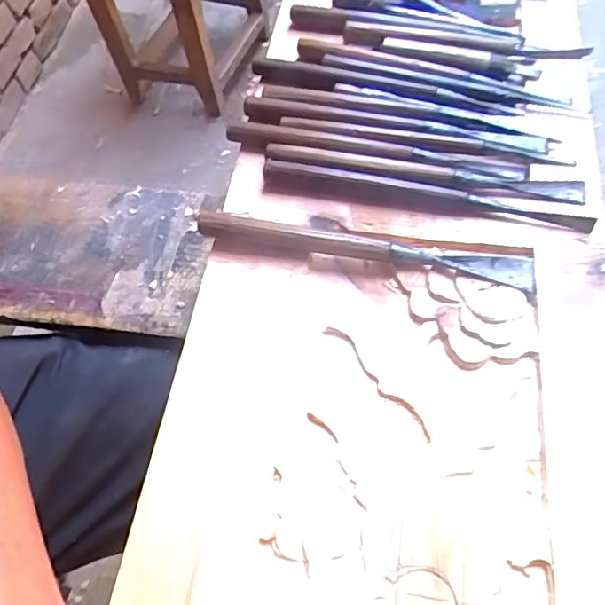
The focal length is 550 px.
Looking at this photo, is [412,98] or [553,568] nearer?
[553,568]

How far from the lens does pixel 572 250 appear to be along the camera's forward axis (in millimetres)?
414

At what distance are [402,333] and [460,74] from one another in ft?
0.867

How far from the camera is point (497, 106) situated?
48.1 cm

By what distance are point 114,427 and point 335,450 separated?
0.180 meters

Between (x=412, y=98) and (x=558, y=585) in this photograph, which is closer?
(x=558, y=585)

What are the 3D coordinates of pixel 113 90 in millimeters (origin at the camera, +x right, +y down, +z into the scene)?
(-501, -565, 1468)

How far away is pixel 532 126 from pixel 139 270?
359 mm

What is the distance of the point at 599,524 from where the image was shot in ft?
1.052

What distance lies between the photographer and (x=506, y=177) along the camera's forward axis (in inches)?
17.57

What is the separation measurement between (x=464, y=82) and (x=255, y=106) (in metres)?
0.188

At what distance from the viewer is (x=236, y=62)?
4.441 ft

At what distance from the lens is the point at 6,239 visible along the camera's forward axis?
0.512 metres

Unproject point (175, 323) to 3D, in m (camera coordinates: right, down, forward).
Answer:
(-0.103, 0.017, 0.449)

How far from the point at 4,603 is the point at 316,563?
0.159 metres

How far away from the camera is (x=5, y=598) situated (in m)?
0.249

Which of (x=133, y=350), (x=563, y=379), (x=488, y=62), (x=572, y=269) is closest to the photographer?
(x=563, y=379)

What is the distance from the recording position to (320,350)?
0.393 m

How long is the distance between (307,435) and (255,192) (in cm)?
20.5

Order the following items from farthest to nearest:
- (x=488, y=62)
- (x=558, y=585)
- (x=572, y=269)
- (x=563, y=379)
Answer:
(x=488, y=62) > (x=572, y=269) > (x=563, y=379) > (x=558, y=585)

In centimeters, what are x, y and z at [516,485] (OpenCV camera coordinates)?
(13.1, 11.2, 33.8)

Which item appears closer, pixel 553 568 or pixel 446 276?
pixel 553 568

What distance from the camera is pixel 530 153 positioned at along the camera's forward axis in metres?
0.458
